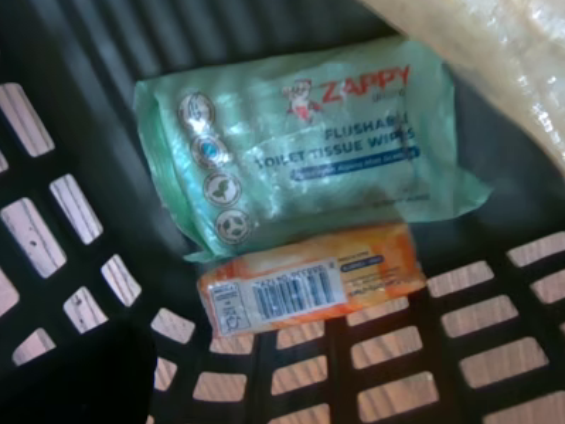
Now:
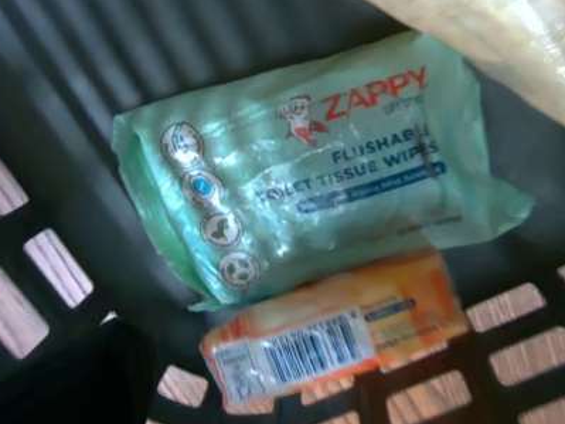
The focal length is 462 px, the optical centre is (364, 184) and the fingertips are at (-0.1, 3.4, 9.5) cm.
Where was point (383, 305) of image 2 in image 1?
[357, 258]
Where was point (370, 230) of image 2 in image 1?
[350, 200]
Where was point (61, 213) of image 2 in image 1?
[80, 161]
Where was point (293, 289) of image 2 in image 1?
[280, 245]
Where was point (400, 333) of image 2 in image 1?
[368, 284]
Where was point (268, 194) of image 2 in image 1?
[266, 162]
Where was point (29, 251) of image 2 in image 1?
[53, 190]
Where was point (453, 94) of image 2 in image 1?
[431, 91]
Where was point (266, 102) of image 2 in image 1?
[273, 83]
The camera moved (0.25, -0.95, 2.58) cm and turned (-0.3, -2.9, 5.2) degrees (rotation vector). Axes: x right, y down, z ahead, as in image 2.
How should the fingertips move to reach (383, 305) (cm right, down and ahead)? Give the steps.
In image 1: (357, 258)
Lens distortion: small
Corrected for the turn = (357, 258) rotated by (0.3, 2.9, -5.2) degrees = (387, 255)
Parallax in y = 255 - 305 = -50 px
Pixels from centre = 255 - 184 = 71 px
Depth = (focal length · move down - pixels from centre · move ahead) / parallax = (462 · (-0.95) - 71 · 2.58) / (-50) = (-438.9 - 183.18) / (-50) = -622.08 / (-50) = 12.4 cm
Right of the camera = (x - centre x) · depth / focal length = (383 - 364) · 12.4 / 462 = 0.5 cm
Down from the camera = (y - centre y) · depth / focal length = (305 - 184) · 12.4 / 462 = 3.2 cm
From the fingertips = (right, down, depth) - fingertips = (0.5, 3.2, 12.4) - (-0.1, 3.4, 9.5) = (0.6, -0.2, 2.9) cm
Would the fingertips close on that exact spot? no
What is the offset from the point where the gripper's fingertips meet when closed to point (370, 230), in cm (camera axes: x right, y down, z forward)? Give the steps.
In image 1: (350, 200)
Lens distortion: small
Corrected for the turn = (350, 200) rotated by (0.3, 2.9, -5.2) degrees = (375, 198)
Parallax in y = 198 - 230 = -32 px
Pixels from centre = 198 - 184 = 14 px
Depth = (focal length · move down - pixels from centre · move ahead) / parallax = (462 · (-0.95) - 14 · 2.58) / (-32) = (-438.9 - 36.12) / (-32) = -475.02 / (-32) = 14.8 cm
Right of the camera = (x - centre x) · depth / focal length = (370 - 364) · 14.8 / 462 = 0.2 cm
Down from the camera = (y - centre y) · depth / focal length = (230 - 184) · 14.8 / 462 = 1.5 cm
From the fingertips = (right, down, depth) - fingertips = (0.2, 1.5, 14.8) - (-0.1, 3.4, 9.5) = (0.3, -1.9, 5.3) cm
Would the fingertips close on that exact spot? no
